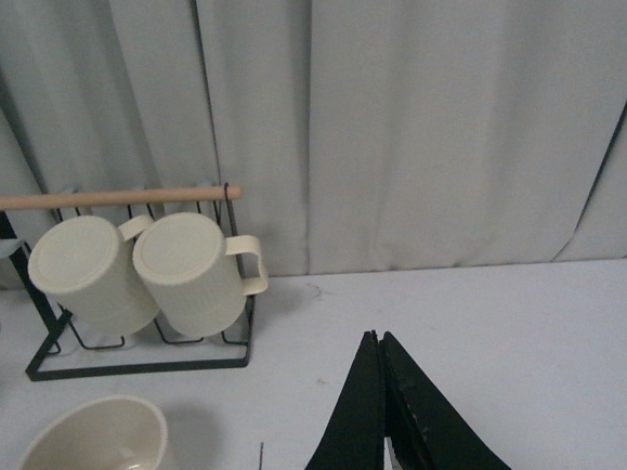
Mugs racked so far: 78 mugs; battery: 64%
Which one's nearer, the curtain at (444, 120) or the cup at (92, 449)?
The cup.
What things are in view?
Cups, a rack, a table, a curtain and a black gripper
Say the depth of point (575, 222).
528 millimeters.
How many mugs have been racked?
78 mugs
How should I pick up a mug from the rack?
Grip it by the handle and lift gently
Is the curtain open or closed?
Closed
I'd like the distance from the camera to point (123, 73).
404 millimeters.
